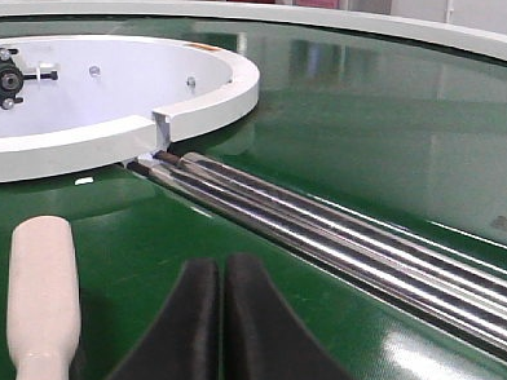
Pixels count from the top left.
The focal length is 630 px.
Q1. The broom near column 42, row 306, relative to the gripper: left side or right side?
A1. left

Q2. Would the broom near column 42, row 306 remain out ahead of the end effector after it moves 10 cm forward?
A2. yes

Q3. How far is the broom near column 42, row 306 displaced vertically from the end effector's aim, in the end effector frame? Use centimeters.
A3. down 13.2 cm

